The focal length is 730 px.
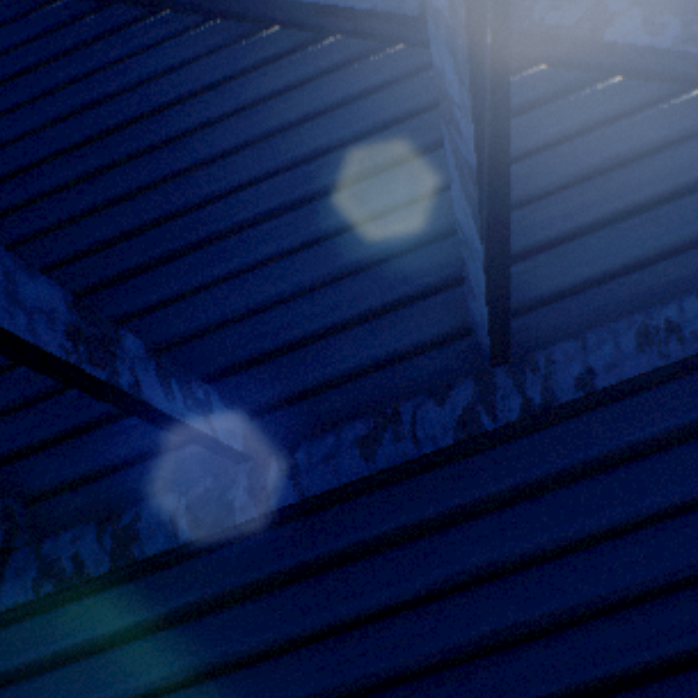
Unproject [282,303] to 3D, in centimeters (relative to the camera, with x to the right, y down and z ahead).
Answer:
(-22, -16, 240)

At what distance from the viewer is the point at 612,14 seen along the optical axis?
201 centimetres

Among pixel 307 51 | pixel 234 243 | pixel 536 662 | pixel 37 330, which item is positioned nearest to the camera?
pixel 37 330

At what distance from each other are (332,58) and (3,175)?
1.37m

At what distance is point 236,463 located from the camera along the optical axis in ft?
7.17

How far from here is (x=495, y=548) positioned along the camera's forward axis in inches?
80.9

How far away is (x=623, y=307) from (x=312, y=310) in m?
0.94

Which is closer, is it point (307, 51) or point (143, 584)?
point (143, 584)

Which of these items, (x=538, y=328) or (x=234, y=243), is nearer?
(x=538, y=328)

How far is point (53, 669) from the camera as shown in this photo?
219cm

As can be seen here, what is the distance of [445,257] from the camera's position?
7.66 feet

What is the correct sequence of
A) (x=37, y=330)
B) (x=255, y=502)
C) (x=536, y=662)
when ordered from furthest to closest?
(x=255, y=502) → (x=536, y=662) → (x=37, y=330)

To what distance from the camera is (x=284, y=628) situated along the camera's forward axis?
2.10m

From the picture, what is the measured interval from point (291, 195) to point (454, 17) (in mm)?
1702

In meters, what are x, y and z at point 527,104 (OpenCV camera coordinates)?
(0.59, -0.82, 2.44)

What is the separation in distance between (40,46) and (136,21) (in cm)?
44

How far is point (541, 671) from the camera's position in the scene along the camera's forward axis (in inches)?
76.6

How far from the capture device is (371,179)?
2473 millimetres

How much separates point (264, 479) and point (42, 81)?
76.8 inches

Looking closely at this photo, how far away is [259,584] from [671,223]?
162cm

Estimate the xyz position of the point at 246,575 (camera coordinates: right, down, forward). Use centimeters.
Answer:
(-30, 66, 216)

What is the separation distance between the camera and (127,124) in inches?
109
